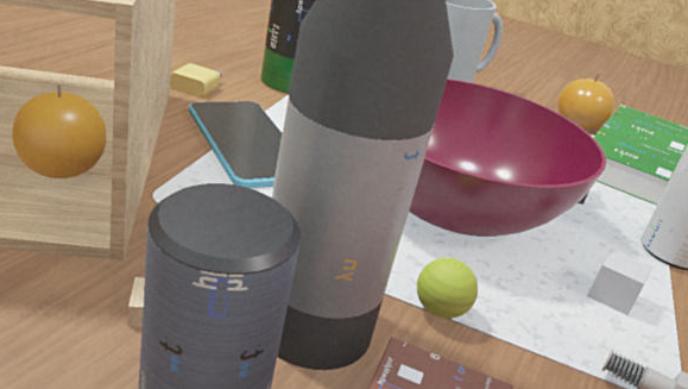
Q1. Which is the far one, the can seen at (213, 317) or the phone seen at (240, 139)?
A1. the phone

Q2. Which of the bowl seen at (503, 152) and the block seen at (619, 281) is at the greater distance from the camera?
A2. the bowl

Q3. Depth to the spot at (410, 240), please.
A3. approx. 0.526m

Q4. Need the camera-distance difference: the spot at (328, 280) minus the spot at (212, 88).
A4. approx. -0.339m

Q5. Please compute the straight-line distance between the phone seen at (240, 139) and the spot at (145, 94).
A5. approx. 0.147m

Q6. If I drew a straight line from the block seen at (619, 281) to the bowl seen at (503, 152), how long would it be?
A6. approx. 0.177m

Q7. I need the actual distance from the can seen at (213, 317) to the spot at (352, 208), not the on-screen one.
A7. approx. 0.096m

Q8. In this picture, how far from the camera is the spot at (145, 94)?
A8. approx. 0.461m

